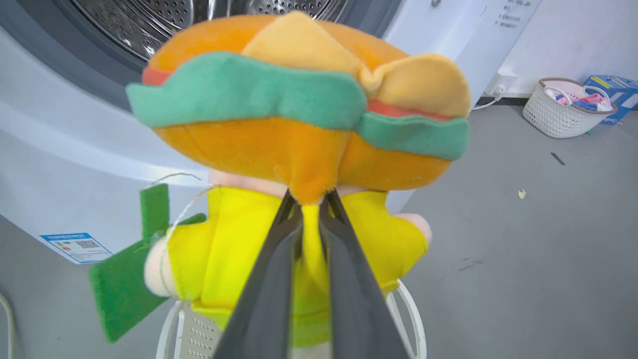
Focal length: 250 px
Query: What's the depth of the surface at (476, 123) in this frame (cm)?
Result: 94.2 centimetres
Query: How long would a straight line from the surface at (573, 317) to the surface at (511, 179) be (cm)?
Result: 40.3 centimetres
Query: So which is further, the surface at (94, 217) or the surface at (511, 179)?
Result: the surface at (511, 179)
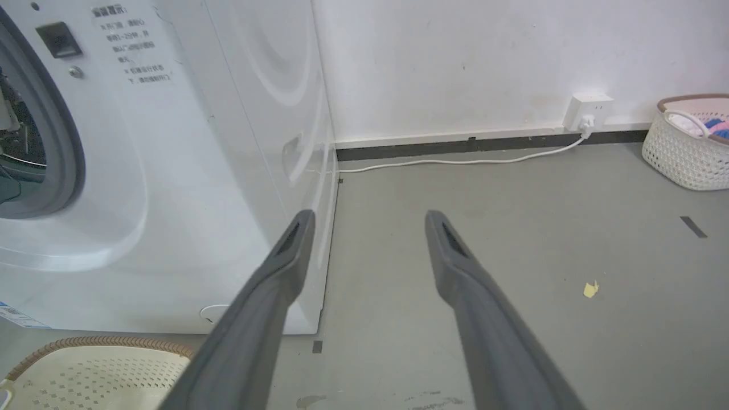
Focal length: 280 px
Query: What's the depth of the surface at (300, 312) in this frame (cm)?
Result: 40.7 centimetres
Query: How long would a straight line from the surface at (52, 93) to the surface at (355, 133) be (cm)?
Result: 64.6 centimetres
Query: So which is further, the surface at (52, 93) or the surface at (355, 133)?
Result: the surface at (355, 133)
